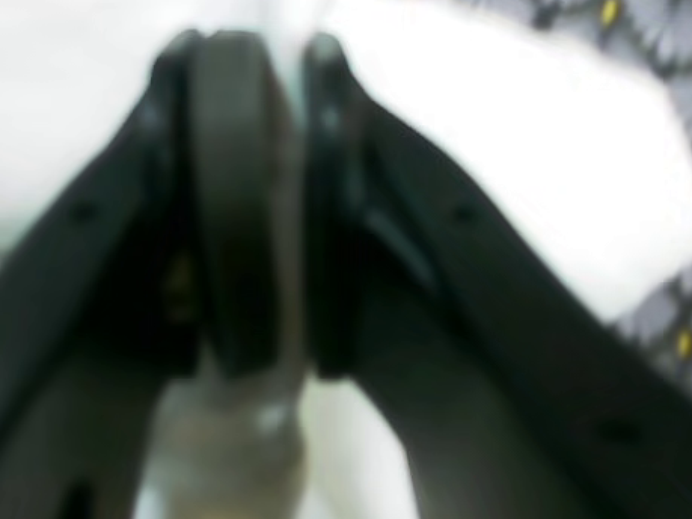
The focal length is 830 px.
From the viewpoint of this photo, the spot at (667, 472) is 0.059m away.
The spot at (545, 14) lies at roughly 0.212m from the camera.
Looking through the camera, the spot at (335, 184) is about 0.094m away.
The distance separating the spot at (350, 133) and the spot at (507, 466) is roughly 0.042m.
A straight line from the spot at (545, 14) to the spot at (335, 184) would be 0.140m long.
